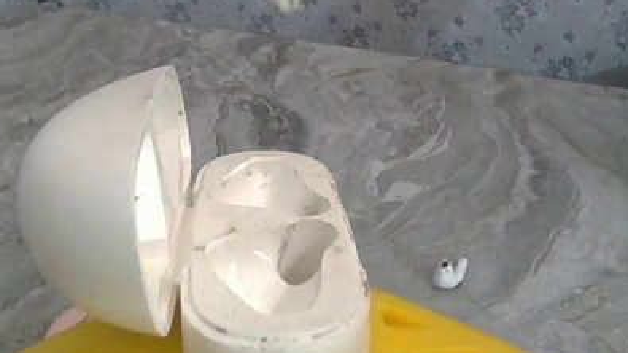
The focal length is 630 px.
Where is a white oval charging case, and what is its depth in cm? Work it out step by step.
Pixel: (251, 244)
Edge pixels: (135, 329), (321, 165)
Apparent span = sqrt((321 - 135)^2 + (329 - 165)^2) = 248 px
Physical span ≈ 2.6 cm
Distance = focal length * physical span / apparent span = 630 * 2.6 / 248 = 6.6 cm
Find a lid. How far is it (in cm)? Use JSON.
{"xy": [104, 177], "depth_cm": 5.7}
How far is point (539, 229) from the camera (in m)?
0.429
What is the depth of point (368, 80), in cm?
61.0
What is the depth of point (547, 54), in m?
0.659
